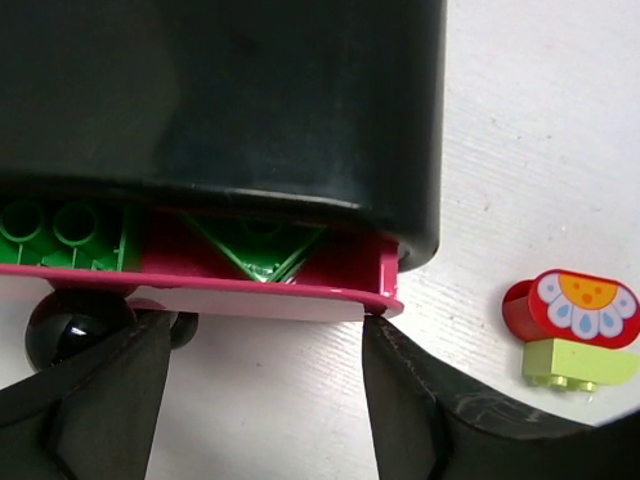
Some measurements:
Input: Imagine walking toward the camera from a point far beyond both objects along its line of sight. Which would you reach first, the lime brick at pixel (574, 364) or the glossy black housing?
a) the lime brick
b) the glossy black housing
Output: a)
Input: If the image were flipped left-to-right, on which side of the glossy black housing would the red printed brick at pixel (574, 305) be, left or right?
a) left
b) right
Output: a)
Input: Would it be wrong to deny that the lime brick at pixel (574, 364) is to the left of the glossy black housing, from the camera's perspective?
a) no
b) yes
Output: a)
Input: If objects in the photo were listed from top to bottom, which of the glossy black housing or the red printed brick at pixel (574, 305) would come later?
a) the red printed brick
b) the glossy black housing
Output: a)
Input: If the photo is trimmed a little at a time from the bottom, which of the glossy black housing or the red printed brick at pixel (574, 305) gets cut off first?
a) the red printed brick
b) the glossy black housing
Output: a)
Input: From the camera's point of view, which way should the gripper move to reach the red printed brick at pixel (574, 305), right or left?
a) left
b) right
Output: b)
